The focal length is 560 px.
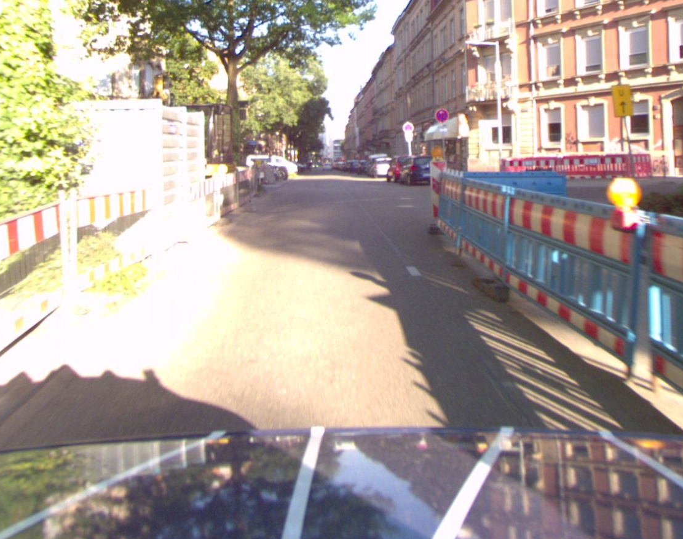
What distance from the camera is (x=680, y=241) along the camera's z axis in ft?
26.4

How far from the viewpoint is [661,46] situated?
80.8 ft

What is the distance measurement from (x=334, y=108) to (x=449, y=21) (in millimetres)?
23195

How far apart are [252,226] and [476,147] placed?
24.6 m

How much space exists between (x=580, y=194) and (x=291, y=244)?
11.2 metres

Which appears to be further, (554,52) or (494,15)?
(494,15)

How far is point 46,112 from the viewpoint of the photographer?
564 centimetres

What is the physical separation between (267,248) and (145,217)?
2627mm

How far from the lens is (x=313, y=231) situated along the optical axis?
1112cm

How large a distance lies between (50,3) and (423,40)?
4557cm

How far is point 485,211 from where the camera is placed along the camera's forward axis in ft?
20.9

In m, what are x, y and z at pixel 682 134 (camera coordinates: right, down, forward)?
(15.27, -6.06, 25.15)

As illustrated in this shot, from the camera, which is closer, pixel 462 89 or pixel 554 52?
pixel 554 52

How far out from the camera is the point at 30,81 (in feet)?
17.7

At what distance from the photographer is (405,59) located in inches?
2195

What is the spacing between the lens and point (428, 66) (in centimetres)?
4449

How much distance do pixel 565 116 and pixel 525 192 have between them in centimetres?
2186

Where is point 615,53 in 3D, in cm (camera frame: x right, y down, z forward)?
(1331, -1045, 2626)

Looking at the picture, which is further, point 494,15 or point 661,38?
point 494,15

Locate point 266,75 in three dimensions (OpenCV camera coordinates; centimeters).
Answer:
(-798, -2015, 5579)

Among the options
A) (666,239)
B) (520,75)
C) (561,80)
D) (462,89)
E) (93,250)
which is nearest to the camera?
(93,250)

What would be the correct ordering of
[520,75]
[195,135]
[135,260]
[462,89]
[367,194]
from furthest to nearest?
[462,89]
[520,75]
[367,194]
[195,135]
[135,260]

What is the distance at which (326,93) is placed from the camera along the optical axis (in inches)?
2348
